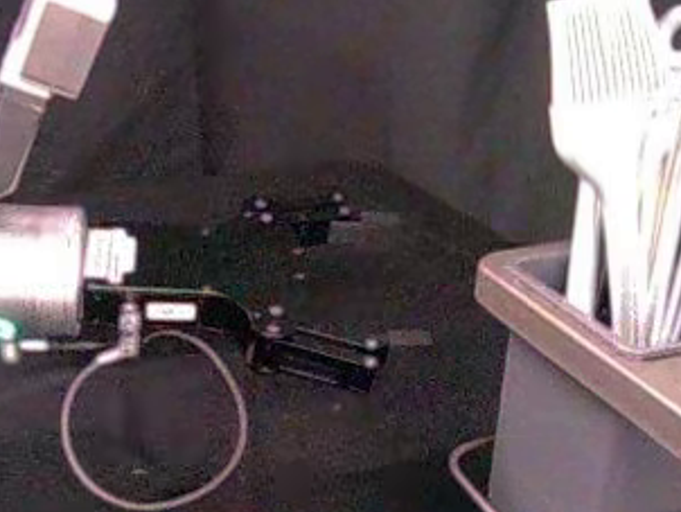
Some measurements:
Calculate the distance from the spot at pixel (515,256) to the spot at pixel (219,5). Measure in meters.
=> 0.533 meters
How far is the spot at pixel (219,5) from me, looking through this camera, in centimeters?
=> 76.3 centimeters
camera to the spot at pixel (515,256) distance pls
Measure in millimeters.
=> 304 millimeters
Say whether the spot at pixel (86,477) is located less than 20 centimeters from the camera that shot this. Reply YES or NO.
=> NO
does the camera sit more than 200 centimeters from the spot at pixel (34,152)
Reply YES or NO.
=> NO
